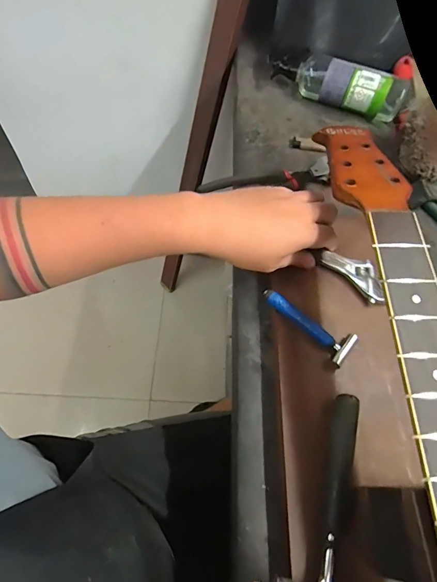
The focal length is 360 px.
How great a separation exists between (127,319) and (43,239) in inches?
38.48

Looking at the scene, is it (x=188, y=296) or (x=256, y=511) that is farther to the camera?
(x=188, y=296)

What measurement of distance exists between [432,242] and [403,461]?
11.87 inches

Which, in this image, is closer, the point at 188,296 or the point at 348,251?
the point at 348,251

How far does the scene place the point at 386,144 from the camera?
1.977 feet

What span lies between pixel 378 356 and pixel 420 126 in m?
0.344

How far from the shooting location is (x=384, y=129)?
24.30 inches

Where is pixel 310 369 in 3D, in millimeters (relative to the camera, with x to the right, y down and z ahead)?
(97, 83, 378)

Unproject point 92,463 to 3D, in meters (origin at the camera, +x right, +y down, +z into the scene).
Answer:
(-0.109, 0.150, 0.310)

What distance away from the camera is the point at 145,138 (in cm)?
110.9

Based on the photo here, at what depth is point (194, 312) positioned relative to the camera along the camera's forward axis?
1.288 meters

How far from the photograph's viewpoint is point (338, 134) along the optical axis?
0.424 metres

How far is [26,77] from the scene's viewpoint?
2.922ft

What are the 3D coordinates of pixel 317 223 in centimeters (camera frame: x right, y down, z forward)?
(10.7, -7.3, 38.7)

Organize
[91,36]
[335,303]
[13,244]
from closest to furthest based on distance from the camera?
[13,244], [335,303], [91,36]

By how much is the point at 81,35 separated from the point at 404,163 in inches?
29.18

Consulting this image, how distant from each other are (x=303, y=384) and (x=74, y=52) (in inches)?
35.22

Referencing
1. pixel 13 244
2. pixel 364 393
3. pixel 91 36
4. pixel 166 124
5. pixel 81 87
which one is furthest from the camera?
pixel 166 124

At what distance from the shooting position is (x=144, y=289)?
128.4 cm

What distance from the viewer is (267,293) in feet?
1.300

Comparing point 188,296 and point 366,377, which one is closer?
point 366,377

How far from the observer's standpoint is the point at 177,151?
1.001 metres

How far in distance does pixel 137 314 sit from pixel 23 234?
0.978 meters
